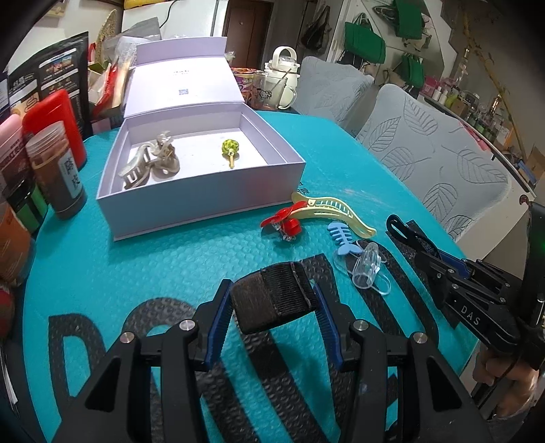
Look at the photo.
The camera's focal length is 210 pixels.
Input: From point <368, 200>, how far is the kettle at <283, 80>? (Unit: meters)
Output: Estimated: 0.378 meters.
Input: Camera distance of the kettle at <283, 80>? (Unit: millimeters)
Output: It's 431 millimeters away.
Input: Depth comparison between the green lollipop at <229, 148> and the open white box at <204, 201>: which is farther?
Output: The green lollipop, by depth.
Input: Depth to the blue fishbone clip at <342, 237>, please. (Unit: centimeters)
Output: Its depth is about 22.5 centimeters.
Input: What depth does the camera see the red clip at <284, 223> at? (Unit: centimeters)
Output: The red clip at <284, 223> sits about 21.0 centimeters away.
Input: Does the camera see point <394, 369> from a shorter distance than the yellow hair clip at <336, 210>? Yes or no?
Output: yes
